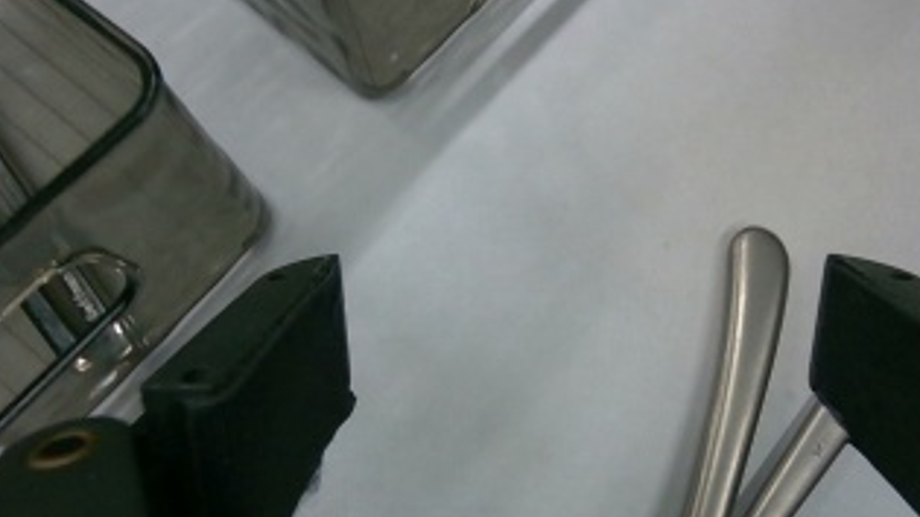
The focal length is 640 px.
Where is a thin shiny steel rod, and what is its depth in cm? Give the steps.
Location: (778, 489)
Opposite edges: (751, 486), (794, 516)
Size in the image = sqrt((794 - 751)^2 + (516 - 486)^2) = 52 px
True size: about 1.4 cm
Distance from the camera = focal length * true size / size in the image = 640 * 1.4 / 52 = 17.2 cm
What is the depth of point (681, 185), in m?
0.197
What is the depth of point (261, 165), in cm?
19.0
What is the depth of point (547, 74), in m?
0.205
